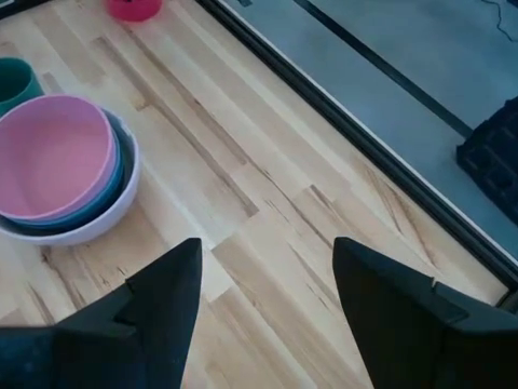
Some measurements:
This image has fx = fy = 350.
If the camera swivels sideways, in which direction, right or left, is the pale pink bowl @ x=45, y=157 lost before it is ever centred?
=> Right.
If the robot turned its wrist camera as little as possible so that the white bowl @ x=105, y=211 ended up dead centre, would it turn right or left?
=> Left.
Of the left or right border of the picture, which does the pale pink bowl @ x=45, y=157 sit nearer to?
=> Left.
